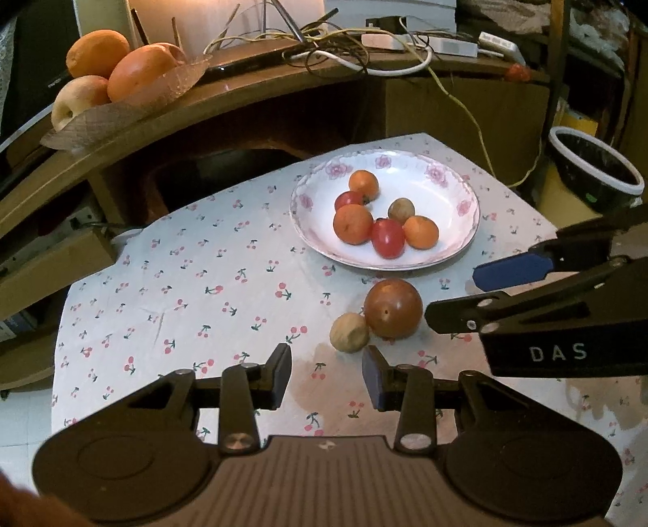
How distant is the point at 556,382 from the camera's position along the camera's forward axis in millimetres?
171

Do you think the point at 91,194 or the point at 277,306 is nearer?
the point at 277,306

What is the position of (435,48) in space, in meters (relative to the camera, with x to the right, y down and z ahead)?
(0.210, -0.446, 0.424)

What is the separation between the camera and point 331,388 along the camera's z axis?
20.1 centimetres

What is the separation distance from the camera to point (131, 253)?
31.2cm

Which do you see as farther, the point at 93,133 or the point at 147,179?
the point at 147,179

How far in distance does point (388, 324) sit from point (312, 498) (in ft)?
0.531

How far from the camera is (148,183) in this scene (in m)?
0.347

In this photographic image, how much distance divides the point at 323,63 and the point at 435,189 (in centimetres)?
21.7

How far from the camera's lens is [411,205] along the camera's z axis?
0.885 feet

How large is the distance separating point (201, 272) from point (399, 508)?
0.281m

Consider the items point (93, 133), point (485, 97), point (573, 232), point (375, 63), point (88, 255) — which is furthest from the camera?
point (485, 97)

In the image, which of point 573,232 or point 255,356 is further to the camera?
point 255,356

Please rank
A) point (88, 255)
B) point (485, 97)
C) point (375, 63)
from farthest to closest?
point (485, 97)
point (375, 63)
point (88, 255)

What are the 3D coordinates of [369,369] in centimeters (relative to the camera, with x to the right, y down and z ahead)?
(1.9, 3.9, 13.0)

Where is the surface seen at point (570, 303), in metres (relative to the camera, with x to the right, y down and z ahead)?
(0.077, 0.007, 0.072)

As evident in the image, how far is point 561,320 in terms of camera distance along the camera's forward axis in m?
0.073

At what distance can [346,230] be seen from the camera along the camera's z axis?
0.255m

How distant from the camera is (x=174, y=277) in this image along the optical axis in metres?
0.280

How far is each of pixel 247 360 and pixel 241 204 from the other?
0.199 m

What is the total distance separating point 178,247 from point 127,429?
29.3 centimetres

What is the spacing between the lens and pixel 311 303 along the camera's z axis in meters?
0.246

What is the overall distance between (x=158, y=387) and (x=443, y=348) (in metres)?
0.190
